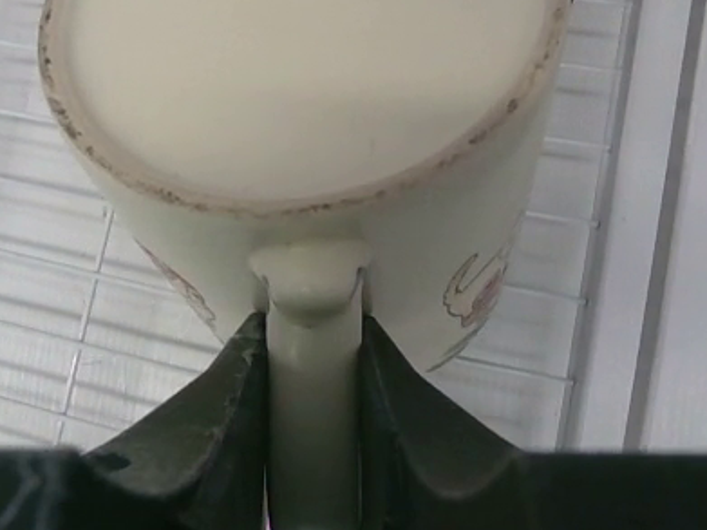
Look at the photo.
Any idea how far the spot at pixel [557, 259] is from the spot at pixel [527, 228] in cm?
1.7 cm
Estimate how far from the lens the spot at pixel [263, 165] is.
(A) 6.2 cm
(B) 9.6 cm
B
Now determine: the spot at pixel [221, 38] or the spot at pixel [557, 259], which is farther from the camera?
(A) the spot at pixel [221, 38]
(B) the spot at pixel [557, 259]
B
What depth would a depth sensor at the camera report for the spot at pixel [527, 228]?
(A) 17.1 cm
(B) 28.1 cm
B
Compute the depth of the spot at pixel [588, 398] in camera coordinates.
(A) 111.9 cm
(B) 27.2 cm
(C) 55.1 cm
B
